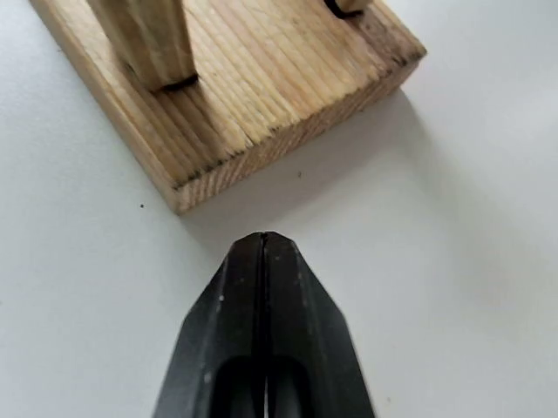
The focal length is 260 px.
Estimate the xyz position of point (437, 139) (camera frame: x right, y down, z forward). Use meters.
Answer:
(0.089, -0.045, 0.141)

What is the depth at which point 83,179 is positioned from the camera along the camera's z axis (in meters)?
0.103

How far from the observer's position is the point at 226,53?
11.2cm

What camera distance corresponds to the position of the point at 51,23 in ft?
0.361

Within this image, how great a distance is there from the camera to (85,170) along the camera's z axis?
104mm

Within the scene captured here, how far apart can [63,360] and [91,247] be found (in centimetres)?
3.8

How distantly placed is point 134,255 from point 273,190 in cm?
6.1

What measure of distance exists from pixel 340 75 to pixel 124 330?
135mm

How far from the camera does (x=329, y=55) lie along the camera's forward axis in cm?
12.2

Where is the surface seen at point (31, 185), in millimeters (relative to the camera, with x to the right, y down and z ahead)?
(-90, -15, 99)

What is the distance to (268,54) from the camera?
116 mm

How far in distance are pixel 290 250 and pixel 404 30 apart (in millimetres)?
137

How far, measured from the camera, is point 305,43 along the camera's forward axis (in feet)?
0.399

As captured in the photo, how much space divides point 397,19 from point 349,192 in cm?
9.7

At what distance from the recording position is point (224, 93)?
0.106 metres

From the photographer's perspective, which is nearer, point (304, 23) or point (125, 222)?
point (125, 222)

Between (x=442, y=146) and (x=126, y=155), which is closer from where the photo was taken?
(x=126, y=155)

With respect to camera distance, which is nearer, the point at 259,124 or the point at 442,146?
the point at 259,124

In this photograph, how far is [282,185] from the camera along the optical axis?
0.118 m

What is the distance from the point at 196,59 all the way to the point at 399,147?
0.103 meters

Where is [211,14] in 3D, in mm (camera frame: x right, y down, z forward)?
(-26, -92, 116)
